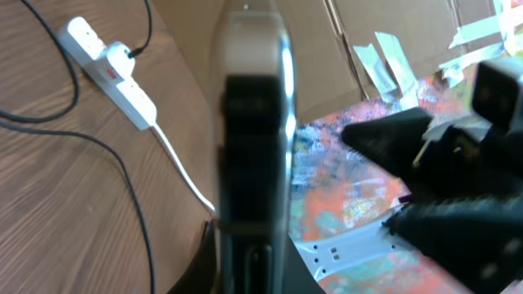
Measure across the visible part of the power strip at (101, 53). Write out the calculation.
Physical size ≈ 20.0 cm
Opposite edges: (71, 21), (156, 113)
Size in pixels = √((156 - 71)² + (113 - 21)²) = 125 px
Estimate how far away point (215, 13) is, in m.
0.906
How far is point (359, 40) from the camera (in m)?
0.941
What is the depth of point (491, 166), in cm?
22.8
